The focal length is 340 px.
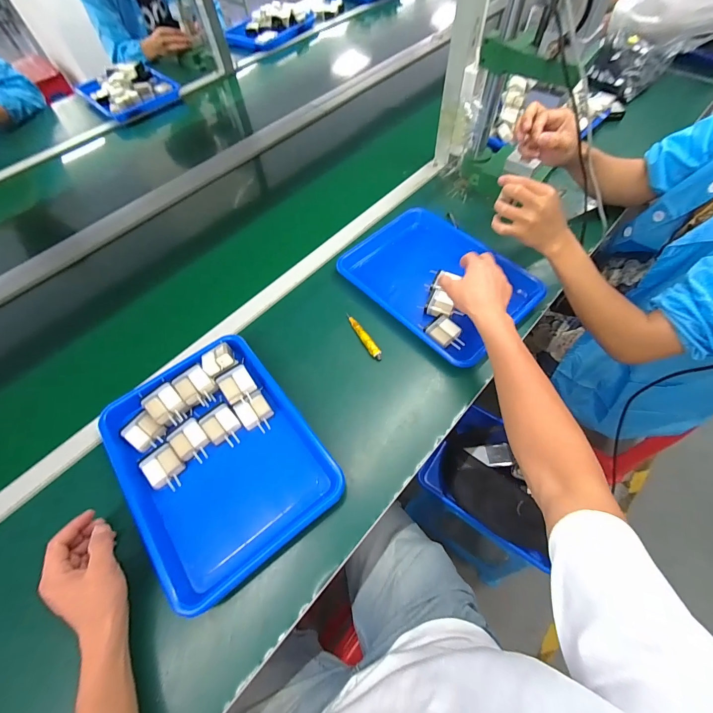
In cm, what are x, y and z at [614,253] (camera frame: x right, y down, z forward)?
(70.9, -28.1, 93.6)

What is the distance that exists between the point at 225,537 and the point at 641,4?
1678 mm

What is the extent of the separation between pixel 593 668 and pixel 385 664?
32.8 centimetres

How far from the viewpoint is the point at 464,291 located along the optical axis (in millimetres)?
509

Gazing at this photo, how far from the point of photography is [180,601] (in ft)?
1.342

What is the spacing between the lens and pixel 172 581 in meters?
0.421

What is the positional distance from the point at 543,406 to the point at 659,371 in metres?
0.414

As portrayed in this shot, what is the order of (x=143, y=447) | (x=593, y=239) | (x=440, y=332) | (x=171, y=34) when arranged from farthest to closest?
(x=171, y=34) > (x=593, y=239) > (x=440, y=332) > (x=143, y=447)

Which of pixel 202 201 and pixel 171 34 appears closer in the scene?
pixel 171 34

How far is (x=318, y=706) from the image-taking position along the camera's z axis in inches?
19.21

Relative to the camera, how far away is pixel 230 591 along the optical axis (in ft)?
1.354

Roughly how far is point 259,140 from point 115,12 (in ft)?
2.900

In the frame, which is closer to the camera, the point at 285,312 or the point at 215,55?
the point at 285,312

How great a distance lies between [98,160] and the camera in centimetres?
145.4

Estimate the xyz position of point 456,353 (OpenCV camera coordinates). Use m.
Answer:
(0.169, -0.005, 0.576)

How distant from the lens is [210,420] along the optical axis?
20.31 inches

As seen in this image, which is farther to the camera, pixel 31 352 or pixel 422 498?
pixel 31 352

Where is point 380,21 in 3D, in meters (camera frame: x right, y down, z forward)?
(0.109, -1.545, 1.576)

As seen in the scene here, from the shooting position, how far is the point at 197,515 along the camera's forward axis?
18.69 inches

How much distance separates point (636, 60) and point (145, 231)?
1755 millimetres

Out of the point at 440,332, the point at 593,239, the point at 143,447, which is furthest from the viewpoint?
the point at 593,239

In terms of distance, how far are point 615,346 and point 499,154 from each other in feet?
1.693

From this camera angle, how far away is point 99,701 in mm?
353
